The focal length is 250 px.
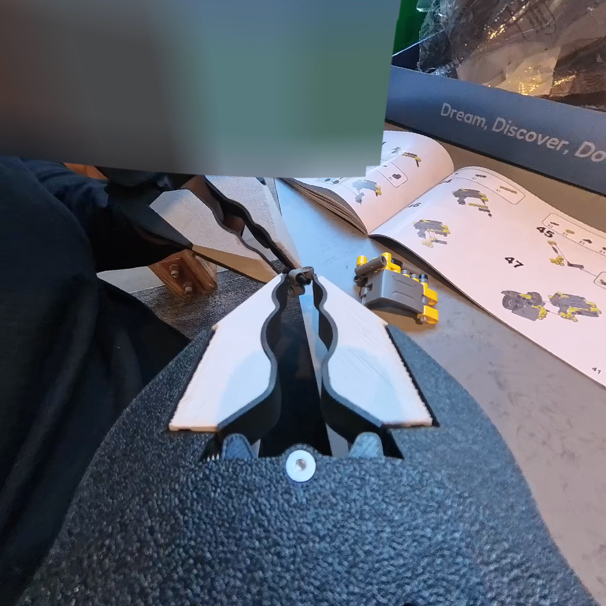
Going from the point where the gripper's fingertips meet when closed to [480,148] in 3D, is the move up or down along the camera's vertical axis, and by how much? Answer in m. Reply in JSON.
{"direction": "up", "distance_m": 0.152}

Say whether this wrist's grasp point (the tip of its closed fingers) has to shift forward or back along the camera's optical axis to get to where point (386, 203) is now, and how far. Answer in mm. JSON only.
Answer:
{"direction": "forward", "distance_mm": 83}

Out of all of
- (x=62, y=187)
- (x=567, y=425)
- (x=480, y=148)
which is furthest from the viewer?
(x=480, y=148)

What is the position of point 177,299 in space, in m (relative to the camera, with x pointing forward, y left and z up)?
(1.095, 0.539, 0.017)

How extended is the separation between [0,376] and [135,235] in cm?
17.1

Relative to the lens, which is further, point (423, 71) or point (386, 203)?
point (423, 71)

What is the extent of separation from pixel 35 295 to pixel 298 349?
15.5 cm

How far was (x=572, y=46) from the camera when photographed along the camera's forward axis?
8.55 inches

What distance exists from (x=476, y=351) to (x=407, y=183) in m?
0.165

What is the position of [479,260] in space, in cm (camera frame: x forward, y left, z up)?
(19.6, -13.6, 3.3)

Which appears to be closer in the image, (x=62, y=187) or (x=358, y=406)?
(x=358, y=406)

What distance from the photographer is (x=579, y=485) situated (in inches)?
4.96

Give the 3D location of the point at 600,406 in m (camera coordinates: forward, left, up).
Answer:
(0.142, -0.166, -0.058)

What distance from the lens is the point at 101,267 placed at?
0.934 feet

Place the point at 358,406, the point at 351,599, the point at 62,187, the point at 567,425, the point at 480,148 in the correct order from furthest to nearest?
the point at 480,148 → the point at 62,187 → the point at 567,425 → the point at 358,406 → the point at 351,599

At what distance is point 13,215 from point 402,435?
229mm

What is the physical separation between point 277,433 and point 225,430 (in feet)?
0.347

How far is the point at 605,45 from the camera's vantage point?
0.213m

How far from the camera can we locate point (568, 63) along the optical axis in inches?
8.46

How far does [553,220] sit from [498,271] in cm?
7.7

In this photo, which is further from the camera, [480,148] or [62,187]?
[480,148]

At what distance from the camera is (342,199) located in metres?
0.232

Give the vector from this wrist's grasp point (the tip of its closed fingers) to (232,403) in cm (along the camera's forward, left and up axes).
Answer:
(-8.5, 1.8, -4.1)

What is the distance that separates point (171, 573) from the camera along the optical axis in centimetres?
3.9

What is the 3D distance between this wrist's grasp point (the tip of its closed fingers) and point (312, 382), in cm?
6.9

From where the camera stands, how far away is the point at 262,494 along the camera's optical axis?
0.047 meters

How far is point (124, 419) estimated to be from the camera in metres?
0.064
